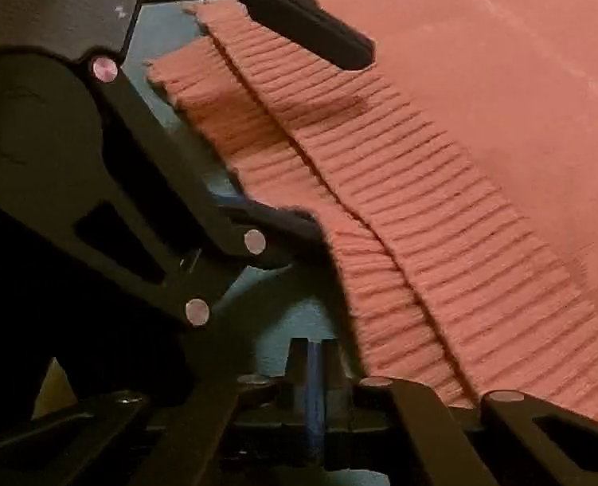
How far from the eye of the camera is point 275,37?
0.28m

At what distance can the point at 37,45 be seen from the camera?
134 mm

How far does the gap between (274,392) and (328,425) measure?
0.01 metres

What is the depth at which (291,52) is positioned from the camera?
0.27 metres

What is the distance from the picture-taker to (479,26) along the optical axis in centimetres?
26.8

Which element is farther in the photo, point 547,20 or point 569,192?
point 547,20

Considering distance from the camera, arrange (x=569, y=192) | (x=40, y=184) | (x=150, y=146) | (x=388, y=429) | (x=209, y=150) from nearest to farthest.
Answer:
(x=388, y=429) < (x=40, y=184) < (x=150, y=146) < (x=569, y=192) < (x=209, y=150)

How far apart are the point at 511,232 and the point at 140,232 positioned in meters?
0.13

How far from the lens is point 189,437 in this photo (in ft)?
0.27

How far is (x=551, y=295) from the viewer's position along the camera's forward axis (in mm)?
185

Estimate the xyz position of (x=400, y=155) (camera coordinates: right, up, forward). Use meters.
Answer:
(0.039, 0.034, 0.226)

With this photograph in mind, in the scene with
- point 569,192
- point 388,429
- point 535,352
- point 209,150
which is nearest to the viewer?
point 388,429

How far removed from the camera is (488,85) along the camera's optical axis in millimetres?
243

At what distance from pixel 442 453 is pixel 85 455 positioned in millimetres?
48

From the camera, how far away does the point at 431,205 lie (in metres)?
0.21

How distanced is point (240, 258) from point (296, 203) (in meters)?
0.06

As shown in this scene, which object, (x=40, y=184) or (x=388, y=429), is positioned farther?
(x=40, y=184)

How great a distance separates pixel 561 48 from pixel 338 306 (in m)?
0.17

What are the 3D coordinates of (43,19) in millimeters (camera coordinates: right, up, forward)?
(-67, 57, 136)

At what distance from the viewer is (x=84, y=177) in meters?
0.14

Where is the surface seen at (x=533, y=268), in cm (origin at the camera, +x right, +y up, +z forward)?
(8.0, -0.9, 19.2)

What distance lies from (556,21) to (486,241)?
14.9cm

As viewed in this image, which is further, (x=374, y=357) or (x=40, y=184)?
(x=374, y=357)
